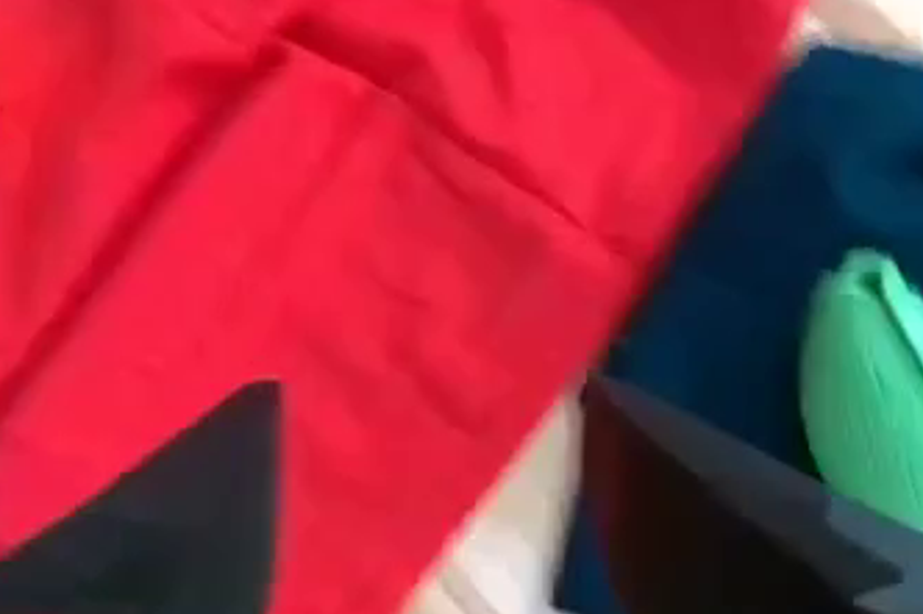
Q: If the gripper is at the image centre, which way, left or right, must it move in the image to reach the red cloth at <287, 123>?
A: left
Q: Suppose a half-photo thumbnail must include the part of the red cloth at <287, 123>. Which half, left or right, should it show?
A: left
